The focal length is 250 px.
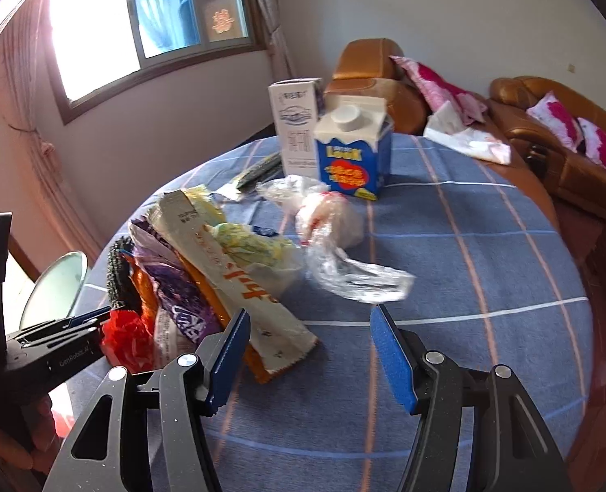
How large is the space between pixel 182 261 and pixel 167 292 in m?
0.026

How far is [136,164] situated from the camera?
3.681 feet

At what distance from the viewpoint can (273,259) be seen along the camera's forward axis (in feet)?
0.607

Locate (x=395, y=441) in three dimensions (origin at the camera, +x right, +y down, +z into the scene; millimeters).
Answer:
(54, 115, 106)

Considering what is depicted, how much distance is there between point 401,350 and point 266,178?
11.81 inches

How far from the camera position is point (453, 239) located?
0.693ft

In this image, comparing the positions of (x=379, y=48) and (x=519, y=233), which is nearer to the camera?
(x=519, y=233)

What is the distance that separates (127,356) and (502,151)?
1154mm

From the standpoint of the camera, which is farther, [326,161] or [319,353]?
[326,161]

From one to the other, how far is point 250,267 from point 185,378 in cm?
11.5

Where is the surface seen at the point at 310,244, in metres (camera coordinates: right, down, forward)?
(0.006, -0.001, 0.199)

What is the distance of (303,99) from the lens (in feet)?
0.803

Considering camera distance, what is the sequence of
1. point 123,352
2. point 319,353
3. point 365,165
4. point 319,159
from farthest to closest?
point 319,159 > point 365,165 > point 319,353 > point 123,352

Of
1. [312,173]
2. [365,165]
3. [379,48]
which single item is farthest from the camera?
[379,48]

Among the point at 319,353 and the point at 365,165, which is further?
the point at 365,165

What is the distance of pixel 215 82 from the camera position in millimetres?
1454

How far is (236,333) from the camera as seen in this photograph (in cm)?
9.6

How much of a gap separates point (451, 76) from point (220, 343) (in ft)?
8.544

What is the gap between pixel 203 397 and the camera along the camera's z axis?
0.200 feet

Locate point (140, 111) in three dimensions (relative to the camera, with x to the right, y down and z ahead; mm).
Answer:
(-908, -753, 1036)

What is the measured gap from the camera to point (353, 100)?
23.6 cm

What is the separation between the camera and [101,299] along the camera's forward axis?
207 millimetres

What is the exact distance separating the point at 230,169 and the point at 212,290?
0.869 feet
